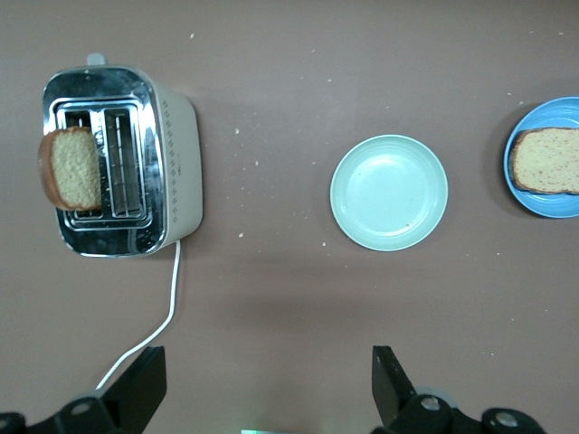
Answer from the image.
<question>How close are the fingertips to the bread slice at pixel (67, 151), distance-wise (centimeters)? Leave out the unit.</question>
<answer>40.4</answer>
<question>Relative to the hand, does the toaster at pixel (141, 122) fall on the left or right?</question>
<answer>left</answer>
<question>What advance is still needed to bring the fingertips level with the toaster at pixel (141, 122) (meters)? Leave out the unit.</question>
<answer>0.296</answer>
